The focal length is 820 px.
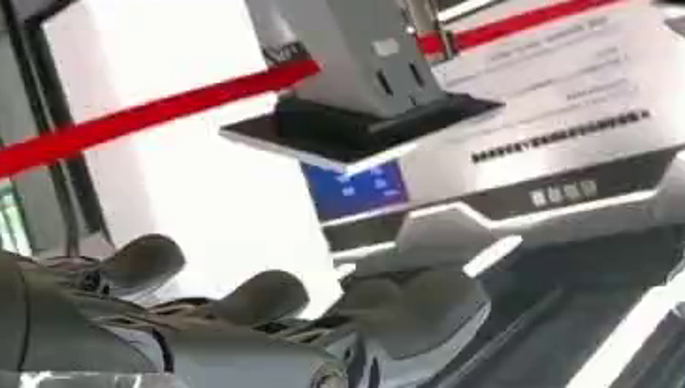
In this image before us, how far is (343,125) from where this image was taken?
1391 millimetres

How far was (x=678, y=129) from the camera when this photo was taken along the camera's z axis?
219.84 inches

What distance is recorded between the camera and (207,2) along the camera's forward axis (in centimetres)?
372.3

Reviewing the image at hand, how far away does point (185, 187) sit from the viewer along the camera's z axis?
11.086 ft

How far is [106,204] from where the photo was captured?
140.20 inches

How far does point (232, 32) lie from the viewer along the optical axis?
378.7cm

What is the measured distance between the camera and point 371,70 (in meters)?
1.423

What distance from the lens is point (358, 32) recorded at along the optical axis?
142.6 centimetres

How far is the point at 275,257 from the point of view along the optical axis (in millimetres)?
3656
